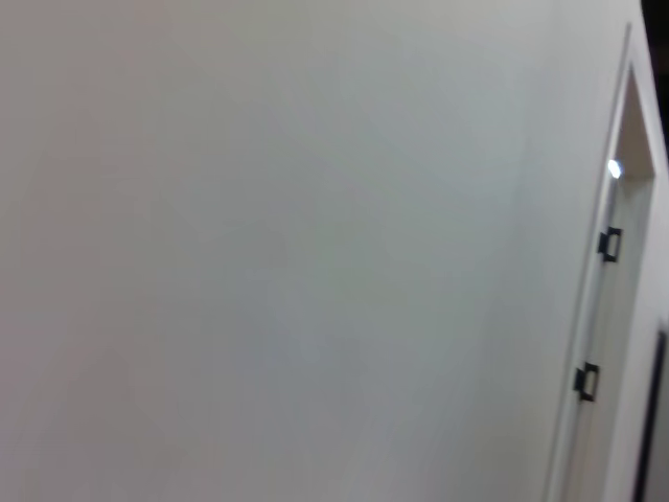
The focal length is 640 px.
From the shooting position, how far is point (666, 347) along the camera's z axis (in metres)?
1.440

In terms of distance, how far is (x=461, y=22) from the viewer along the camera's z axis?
1.718ft

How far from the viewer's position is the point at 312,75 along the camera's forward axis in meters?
0.376

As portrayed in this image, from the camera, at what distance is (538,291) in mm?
739

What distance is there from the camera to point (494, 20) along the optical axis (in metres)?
0.576

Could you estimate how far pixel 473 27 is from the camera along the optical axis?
0.542 meters

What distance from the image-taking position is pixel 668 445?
54.57 inches
